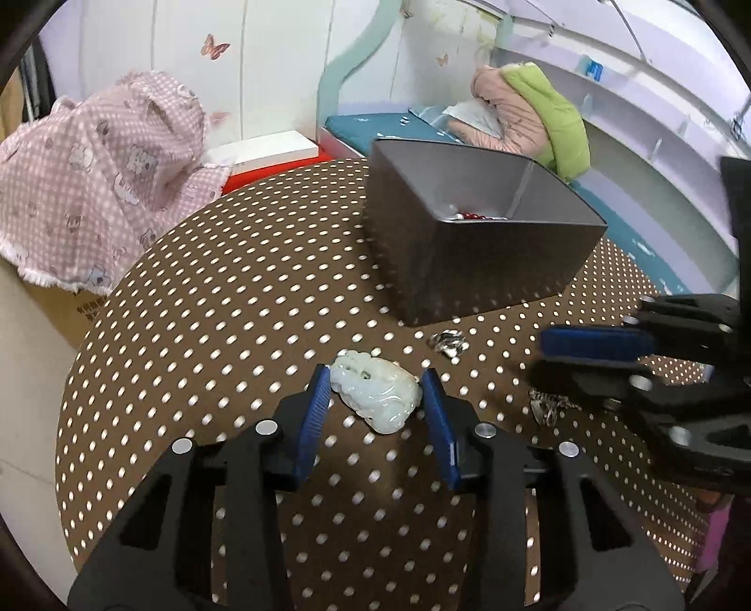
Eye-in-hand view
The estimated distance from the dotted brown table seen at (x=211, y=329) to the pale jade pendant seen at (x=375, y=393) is 3.7 inches.
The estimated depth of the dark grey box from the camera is 4.9 inches.
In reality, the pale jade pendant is 1.1 inches wide.
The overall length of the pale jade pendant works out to 1.7 inches.
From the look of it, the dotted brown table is 5.4 inches from the camera.
